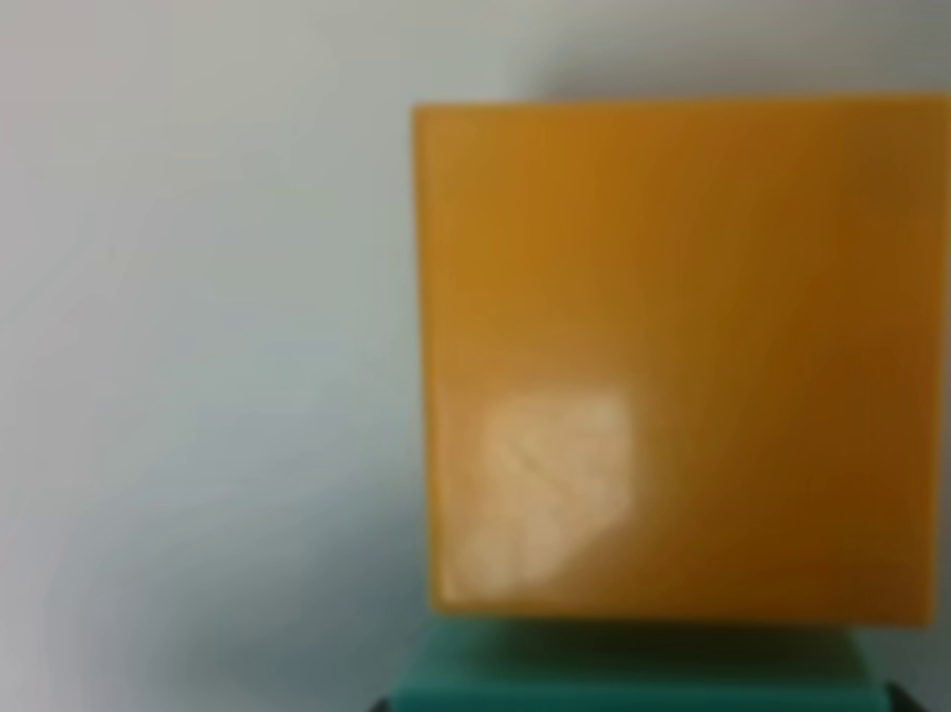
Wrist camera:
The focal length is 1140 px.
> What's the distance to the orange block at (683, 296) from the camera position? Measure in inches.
3.7in
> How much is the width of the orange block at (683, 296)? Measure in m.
0.043m
